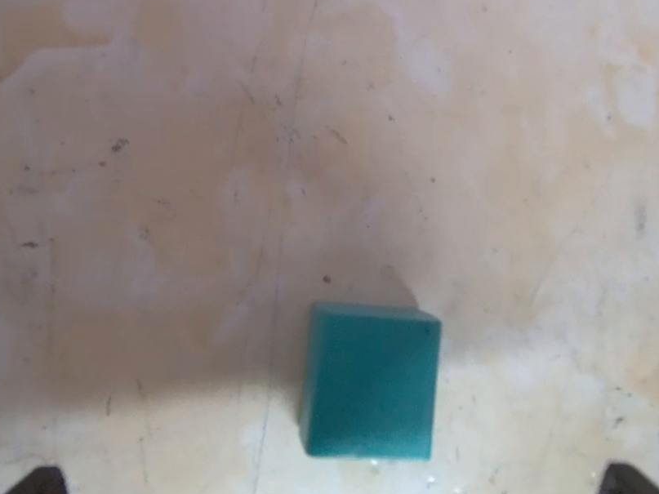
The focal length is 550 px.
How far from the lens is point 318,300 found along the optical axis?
0.140 metres

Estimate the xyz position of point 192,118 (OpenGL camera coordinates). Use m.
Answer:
(-0.033, 0.029, -0.130)

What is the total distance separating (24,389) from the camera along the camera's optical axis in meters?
0.127

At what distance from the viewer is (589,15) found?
15.0 cm

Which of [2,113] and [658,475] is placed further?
[658,475]

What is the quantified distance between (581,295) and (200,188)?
10.6 cm

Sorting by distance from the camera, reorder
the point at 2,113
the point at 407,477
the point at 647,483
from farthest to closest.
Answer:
1. the point at 407,477
2. the point at 2,113
3. the point at 647,483

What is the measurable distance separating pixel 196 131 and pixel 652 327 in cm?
13.6

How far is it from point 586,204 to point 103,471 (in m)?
0.139

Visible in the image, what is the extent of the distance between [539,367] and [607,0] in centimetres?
9.8

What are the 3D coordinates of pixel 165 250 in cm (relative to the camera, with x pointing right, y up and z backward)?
(-3.9, 0.0, -13.1)

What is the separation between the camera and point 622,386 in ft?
0.523

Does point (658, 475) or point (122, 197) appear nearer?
point (122, 197)

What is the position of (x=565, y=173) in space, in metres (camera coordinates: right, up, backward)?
(0.065, 0.020, -0.151)

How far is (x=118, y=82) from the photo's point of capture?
0.412 feet

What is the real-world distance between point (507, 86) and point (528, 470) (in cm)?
9.7

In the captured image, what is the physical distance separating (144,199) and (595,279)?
12.2 cm

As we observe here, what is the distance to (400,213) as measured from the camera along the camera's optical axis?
0.467 ft

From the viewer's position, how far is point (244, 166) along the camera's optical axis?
133mm

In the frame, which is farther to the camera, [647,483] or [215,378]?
[215,378]

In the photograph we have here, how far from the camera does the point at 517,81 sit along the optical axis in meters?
0.146

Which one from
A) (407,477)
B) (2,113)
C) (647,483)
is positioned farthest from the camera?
(407,477)

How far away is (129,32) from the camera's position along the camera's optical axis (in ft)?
0.411
